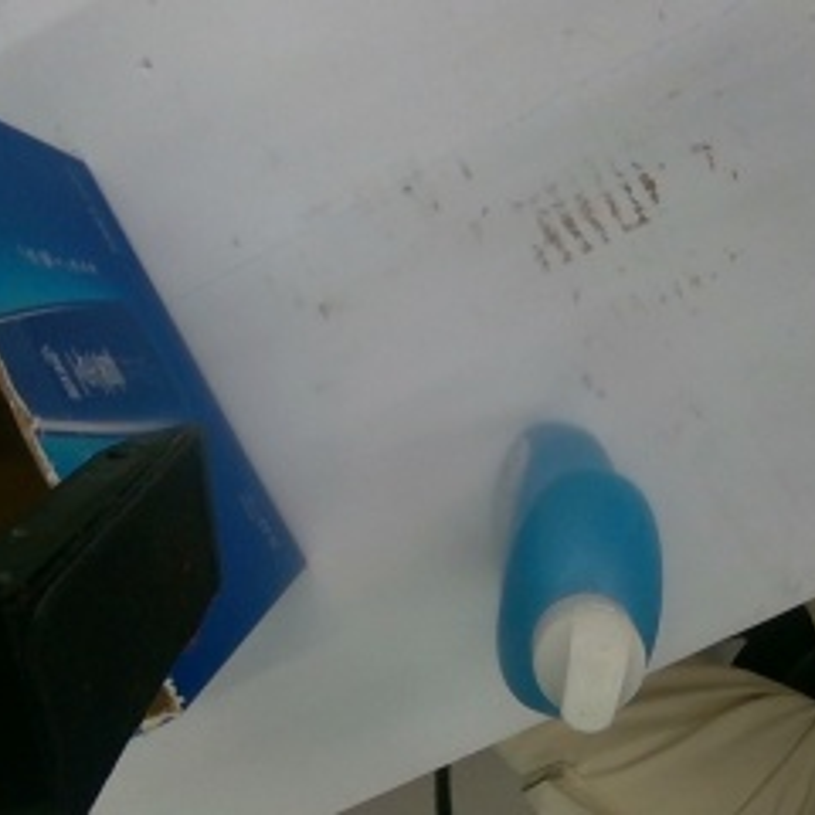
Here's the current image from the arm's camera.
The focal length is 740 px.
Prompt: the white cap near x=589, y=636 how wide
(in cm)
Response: 2.9cm

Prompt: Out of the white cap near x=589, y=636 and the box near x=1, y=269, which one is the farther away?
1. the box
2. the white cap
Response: 1

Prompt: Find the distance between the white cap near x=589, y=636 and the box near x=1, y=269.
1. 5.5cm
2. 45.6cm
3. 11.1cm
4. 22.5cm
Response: 4

